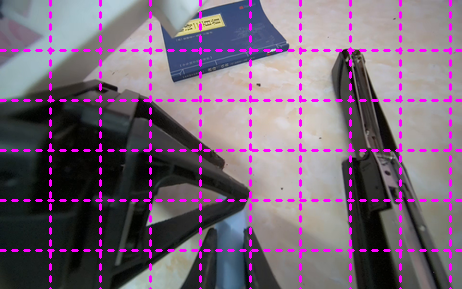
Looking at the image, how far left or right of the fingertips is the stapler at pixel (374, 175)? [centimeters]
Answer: 10.8cm right.
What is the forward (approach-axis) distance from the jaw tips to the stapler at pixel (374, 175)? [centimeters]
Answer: About 3.4cm.
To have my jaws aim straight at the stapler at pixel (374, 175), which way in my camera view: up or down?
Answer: Up.
